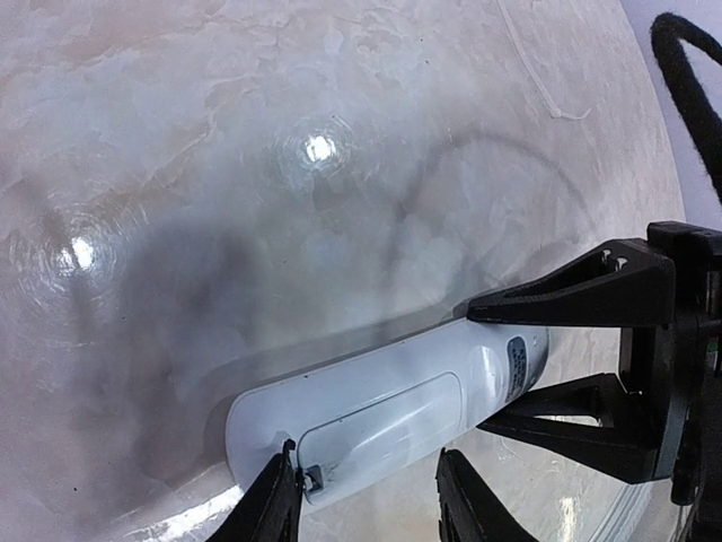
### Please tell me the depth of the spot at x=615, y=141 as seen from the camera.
0.278 m

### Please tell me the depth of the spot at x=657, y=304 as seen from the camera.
0.106 m

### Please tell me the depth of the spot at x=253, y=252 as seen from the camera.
0.117 m

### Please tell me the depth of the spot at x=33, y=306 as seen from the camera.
0.081 m

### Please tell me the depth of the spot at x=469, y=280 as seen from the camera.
0.167 m

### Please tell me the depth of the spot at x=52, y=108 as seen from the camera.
0.083 m

